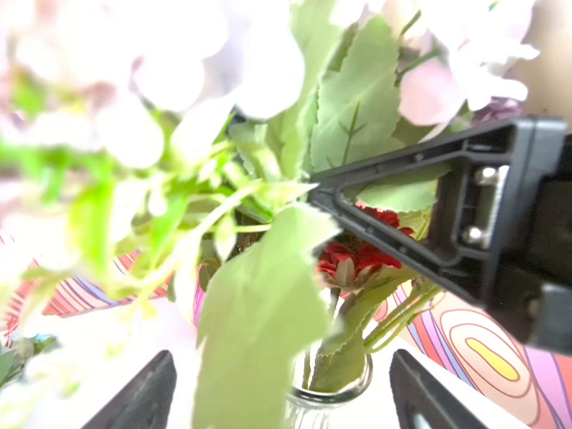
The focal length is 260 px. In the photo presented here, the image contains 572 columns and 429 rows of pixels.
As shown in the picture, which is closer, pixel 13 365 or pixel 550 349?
pixel 550 349

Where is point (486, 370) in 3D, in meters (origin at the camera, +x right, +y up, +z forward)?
(0.408, -0.297, 0.534)

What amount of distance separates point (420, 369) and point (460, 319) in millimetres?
614

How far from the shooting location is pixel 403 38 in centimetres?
10.3

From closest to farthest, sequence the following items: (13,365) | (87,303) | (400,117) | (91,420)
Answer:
1. (91,420)
2. (400,117)
3. (13,365)
4. (87,303)

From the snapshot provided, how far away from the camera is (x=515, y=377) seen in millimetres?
502

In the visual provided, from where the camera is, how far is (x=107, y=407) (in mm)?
67

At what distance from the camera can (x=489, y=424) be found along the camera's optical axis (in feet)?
1.415

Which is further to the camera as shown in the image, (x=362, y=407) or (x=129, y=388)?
(x=362, y=407)

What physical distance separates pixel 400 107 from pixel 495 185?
4.4 centimetres

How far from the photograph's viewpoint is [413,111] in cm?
10.4

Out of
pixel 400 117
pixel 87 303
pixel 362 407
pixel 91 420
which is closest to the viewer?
pixel 91 420

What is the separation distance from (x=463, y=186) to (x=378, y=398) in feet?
1.488

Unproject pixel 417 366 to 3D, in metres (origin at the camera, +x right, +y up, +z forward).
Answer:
(0.041, -0.044, 0.082)

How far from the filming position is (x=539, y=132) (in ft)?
0.291

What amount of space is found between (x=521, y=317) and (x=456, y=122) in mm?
68

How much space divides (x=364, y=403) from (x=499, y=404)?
1.054ft

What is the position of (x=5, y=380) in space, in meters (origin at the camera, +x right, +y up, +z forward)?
(-0.327, -0.181, 0.299)

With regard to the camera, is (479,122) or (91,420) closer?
(91,420)

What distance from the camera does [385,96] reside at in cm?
10.9

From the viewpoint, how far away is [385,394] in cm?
44.3

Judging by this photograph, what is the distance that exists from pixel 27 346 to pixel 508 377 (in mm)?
794

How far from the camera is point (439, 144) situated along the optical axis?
0.101 m
